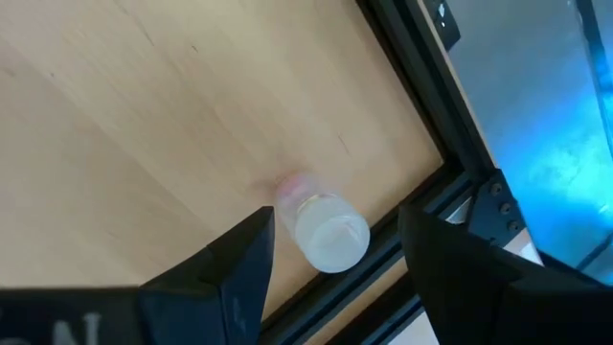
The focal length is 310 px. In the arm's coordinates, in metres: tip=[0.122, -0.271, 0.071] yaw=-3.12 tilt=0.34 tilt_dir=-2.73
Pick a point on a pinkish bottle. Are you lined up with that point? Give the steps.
Pinkish bottle: pixel (321, 230)
Going straight down, the gripper lands at: (278, 173)
Offset right in the picture ≈ 0.006 m
Offset up in the picture ≈ -0.013 m
Picture right, in the arm's axes = (cos(yaw), sin(yaw)) = (cos(-3.12), sin(-3.12)) = (-1.000, -0.022)
Picture up, in the arm's axes = (-sin(yaw), cos(yaw)) = (0.022, -1.000)
Move = offset right · picture right + offset up · picture up = 0.006 · (-1.000, -0.022) + (-0.013) · (0.022, -1.000) = (-0.006, 0.013) m
Goal = tip + move = (0.122, -0.271) + (-0.006, 0.013) = (0.116, -0.258) m
Distance to move = √((-0.006)² + 0.013²) = 0.014 m
Lined up (within 0.02 m)? 0.014 < 0.02, so yes
